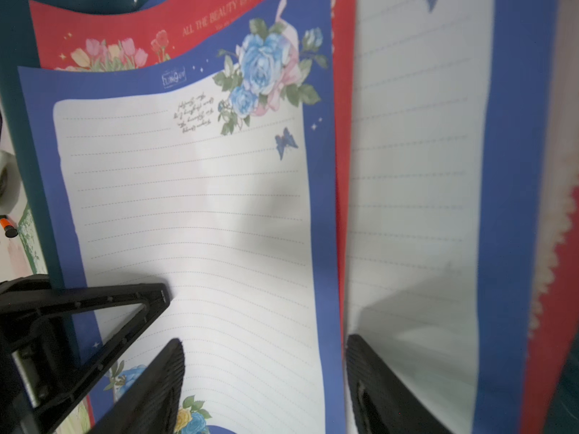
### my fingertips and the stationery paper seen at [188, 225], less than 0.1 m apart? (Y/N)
Y

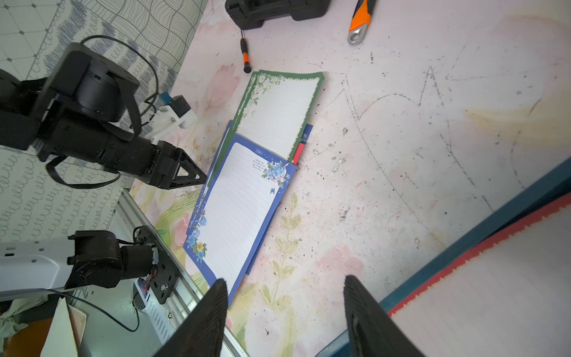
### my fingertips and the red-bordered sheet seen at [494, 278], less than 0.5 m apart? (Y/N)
Y

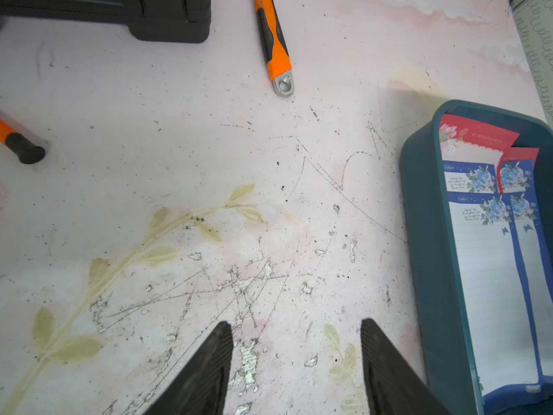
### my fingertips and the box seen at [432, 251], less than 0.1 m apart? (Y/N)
N

